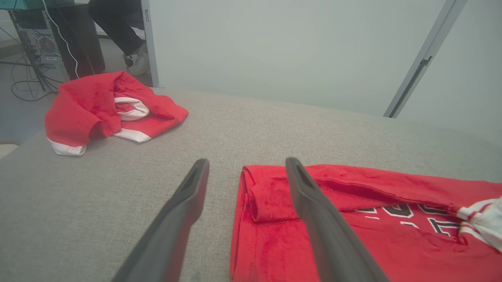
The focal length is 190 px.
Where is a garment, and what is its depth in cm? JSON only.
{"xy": [107, 106], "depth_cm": 28.6}
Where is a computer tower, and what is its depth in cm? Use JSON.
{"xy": [44, 44], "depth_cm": 100.1}
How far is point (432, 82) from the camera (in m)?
0.73
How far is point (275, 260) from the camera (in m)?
0.17
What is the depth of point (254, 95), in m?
0.80
